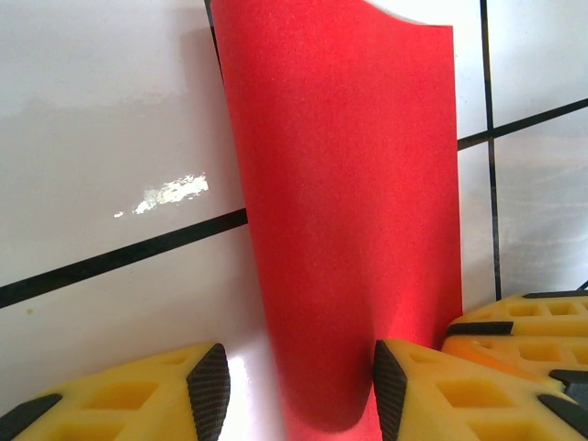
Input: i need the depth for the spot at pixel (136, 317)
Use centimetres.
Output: 8.0cm, roughly.
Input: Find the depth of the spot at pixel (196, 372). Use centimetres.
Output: Approximately 7.4cm.
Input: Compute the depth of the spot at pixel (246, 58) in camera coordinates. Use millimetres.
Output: It's roughly 70mm from the lens.
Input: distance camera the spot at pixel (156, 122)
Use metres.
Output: About 0.077m.
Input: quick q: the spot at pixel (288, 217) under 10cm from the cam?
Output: yes
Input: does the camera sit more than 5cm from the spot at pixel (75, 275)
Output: yes
